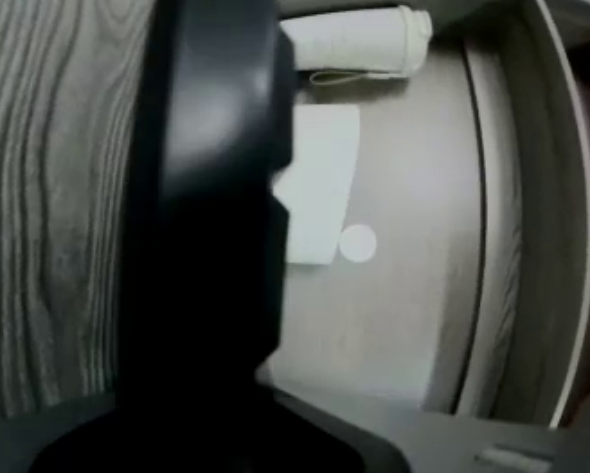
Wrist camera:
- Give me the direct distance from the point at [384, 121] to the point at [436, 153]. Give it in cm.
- Around 8.0 centimetres.
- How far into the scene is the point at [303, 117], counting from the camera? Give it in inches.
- Close to 10.9 inches.
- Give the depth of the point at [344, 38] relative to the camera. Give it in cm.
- Around 30.0 centimetres.
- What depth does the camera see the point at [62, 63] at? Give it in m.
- Depth: 0.050 metres.
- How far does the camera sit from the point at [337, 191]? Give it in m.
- 0.271 metres or so.
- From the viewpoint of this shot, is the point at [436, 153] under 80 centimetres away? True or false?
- true
